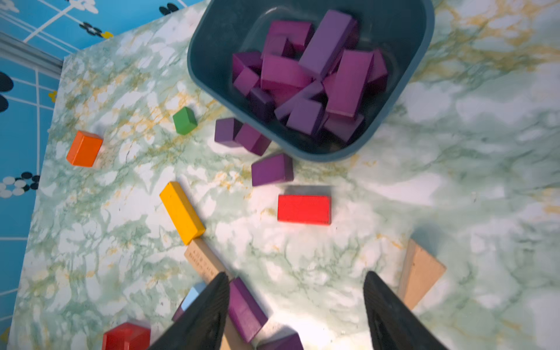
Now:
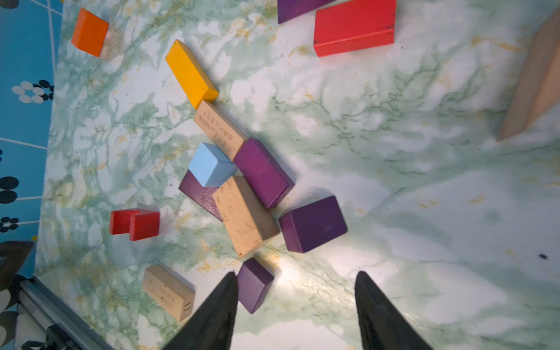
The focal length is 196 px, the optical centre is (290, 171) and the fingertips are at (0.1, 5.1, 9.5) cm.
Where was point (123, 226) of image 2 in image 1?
[116, 346]
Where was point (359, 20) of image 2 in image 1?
[307, 211]
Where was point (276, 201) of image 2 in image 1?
[254, 337]
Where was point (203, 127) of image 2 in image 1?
[193, 263]
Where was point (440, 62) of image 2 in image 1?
[359, 245]
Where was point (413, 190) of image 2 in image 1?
[349, 335]
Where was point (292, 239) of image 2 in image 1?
out of view
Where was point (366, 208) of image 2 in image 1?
[319, 346]
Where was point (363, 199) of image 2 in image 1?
[317, 338]
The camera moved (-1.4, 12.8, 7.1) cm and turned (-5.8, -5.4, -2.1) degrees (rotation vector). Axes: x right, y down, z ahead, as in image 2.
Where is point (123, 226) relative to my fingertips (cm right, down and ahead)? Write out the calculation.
Same point in image 1: (116, 346)
Lens distortion: small, but non-square pixels can throw off triangulation
Estimated depth ≈ 25.2 cm
Right of the camera ≈ -21.6 cm
Down from the camera ≈ 6.7 cm
Offset = (right, down, depth) − fingertips = (-21.6, 6.7, 25.2) − (0.1, 5.1, 9.5) = (-21.7, 1.6, 15.7) cm
Between the fingers? no
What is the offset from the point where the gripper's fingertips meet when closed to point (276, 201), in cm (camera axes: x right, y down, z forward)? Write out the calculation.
Same point in image 1: (254, 337)
Lens distortion: small, but non-square pixels can throw off triangulation
Estimated depth ≈ 17.3 cm
Right of the camera ≈ -1.2 cm
Down from the camera ≈ 2.5 cm
Offset = (right, down, depth) − fingertips = (-1.2, 2.5, 17.3) − (0.1, 5.1, 9.5) = (-1.3, -2.6, 7.8) cm
Between the fingers? no
